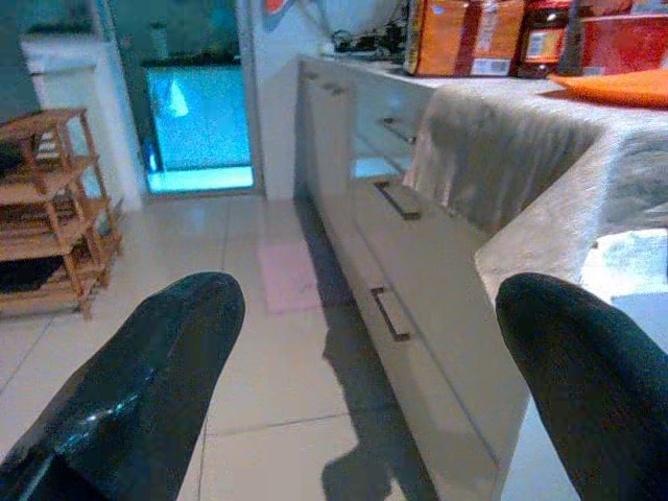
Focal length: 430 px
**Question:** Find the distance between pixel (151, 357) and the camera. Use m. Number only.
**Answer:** 0.064

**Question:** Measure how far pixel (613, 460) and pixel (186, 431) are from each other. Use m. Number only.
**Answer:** 0.069

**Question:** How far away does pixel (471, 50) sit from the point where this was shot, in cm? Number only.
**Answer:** 69.7

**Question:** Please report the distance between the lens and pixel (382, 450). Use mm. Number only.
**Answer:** 946

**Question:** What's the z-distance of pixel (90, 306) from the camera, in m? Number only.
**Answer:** 1.399

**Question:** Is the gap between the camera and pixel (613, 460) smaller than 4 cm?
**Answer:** no

